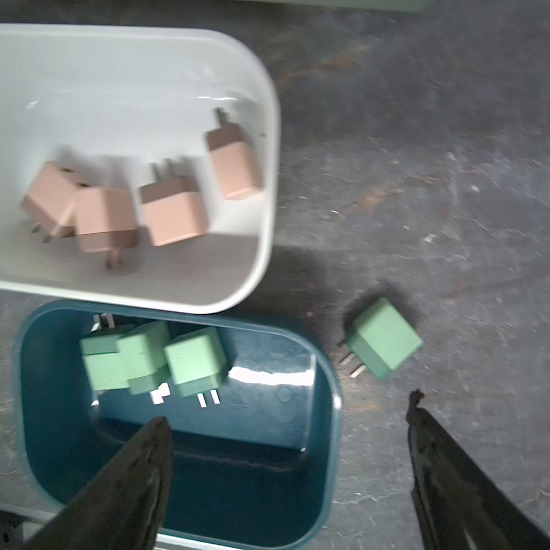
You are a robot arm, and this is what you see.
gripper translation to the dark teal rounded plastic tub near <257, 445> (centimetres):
left 3, down 18, forward 13
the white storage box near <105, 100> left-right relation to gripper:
left
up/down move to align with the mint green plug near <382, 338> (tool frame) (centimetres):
down 6
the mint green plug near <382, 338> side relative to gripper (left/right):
right
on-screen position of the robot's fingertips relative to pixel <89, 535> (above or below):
above
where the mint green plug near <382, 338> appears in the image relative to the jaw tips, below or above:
above
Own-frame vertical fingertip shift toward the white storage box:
up
